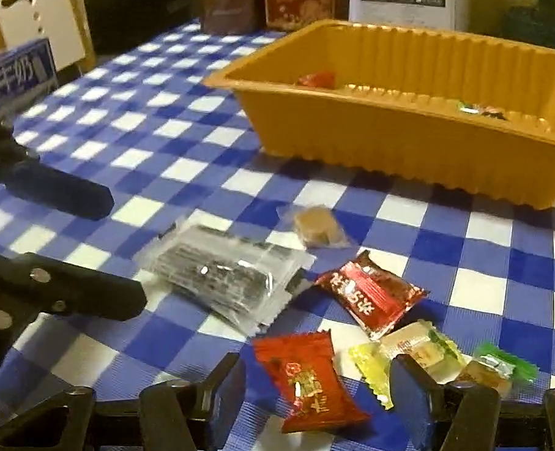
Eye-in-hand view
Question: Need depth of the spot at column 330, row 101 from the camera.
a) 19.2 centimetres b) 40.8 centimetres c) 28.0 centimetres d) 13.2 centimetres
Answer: c) 28.0 centimetres

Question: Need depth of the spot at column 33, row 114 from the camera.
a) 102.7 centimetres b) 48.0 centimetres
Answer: b) 48.0 centimetres

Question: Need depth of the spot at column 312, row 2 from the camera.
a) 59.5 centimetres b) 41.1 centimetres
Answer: a) 59.5 centimetres

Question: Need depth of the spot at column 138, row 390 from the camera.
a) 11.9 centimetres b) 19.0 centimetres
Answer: b) 19.0 centimetres

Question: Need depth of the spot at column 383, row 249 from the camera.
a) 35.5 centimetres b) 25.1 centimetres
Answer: b) 25.1 centimetres

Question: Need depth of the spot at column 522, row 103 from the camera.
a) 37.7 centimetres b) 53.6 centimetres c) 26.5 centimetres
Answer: a) 37.7 centimetres

